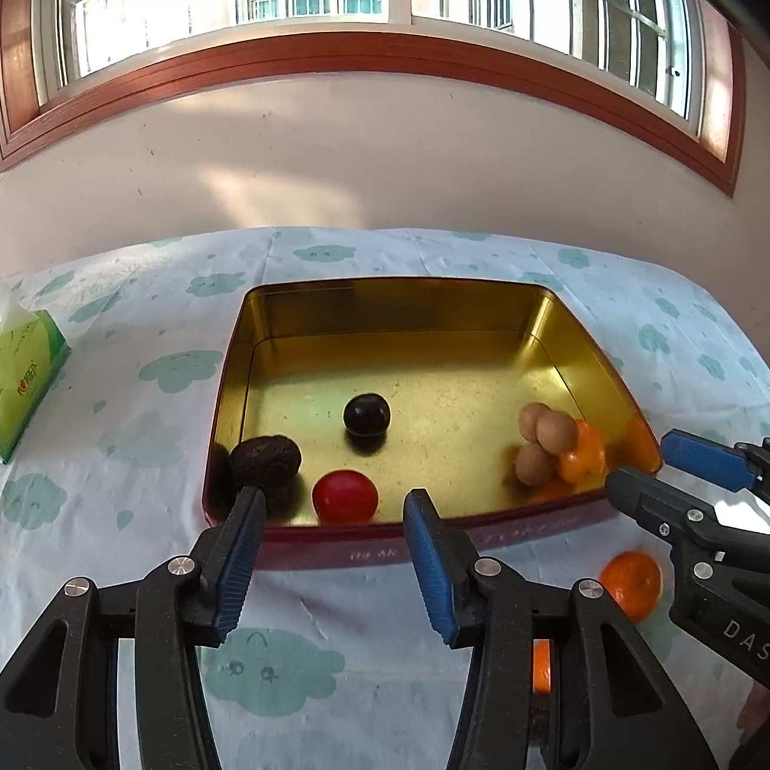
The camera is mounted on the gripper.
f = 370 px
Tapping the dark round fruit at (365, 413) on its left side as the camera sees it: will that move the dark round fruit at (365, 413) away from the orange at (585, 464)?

no

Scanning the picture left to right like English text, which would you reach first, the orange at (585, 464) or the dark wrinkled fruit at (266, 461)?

the dark wrinkled fruit

